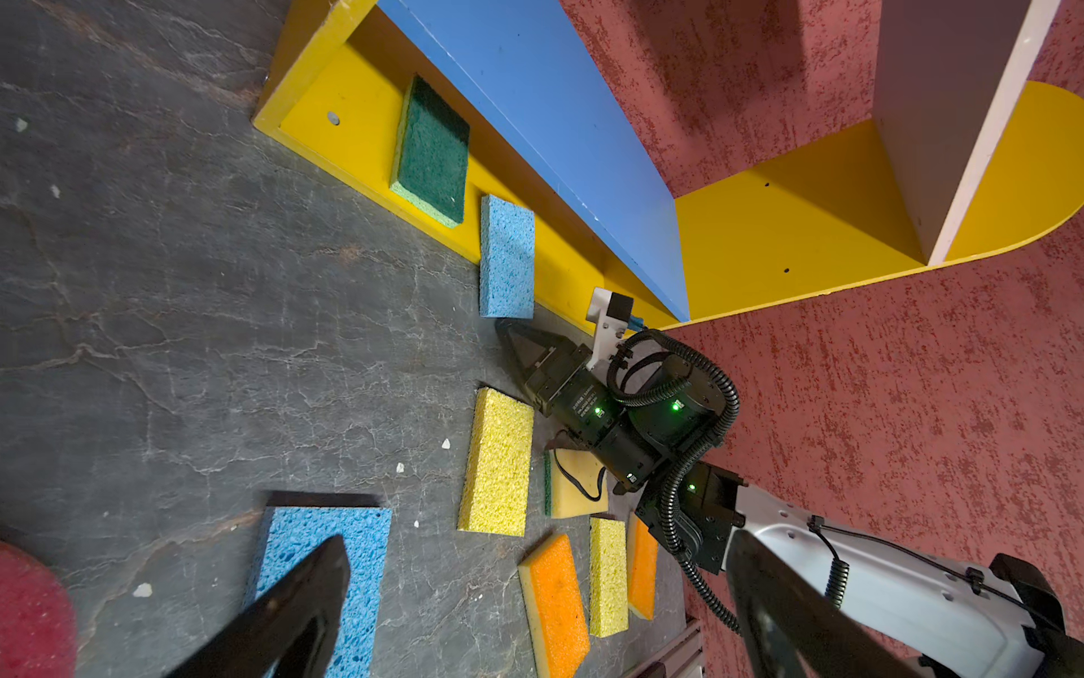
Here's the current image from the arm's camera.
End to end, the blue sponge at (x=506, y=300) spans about 13cm.
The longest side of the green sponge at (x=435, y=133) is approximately 12cm.
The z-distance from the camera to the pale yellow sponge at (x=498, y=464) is 36cm.
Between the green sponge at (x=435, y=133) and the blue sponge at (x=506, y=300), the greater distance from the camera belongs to the blue sponge.
